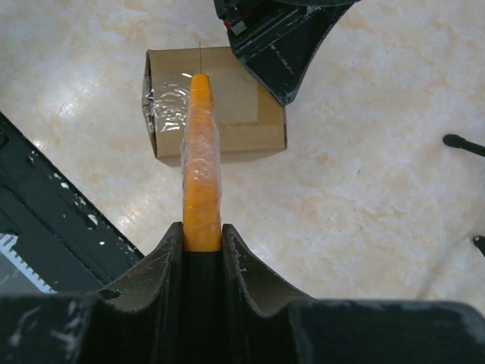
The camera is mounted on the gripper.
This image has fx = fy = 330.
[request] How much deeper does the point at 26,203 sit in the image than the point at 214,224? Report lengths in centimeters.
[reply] 29.9 cm.
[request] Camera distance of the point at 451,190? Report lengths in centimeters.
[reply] 51.3 cm.
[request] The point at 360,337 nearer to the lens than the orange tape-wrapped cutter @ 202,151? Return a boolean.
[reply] True
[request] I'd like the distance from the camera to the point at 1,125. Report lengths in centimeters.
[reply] 42.5 cm.
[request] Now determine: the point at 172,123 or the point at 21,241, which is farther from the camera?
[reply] The point at 21,241.
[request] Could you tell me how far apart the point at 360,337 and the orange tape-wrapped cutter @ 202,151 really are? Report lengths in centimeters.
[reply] 11.8 cm.
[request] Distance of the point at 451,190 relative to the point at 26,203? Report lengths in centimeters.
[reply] 61.5 cm.
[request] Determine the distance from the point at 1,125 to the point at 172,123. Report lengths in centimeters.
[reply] 31.1 cm.
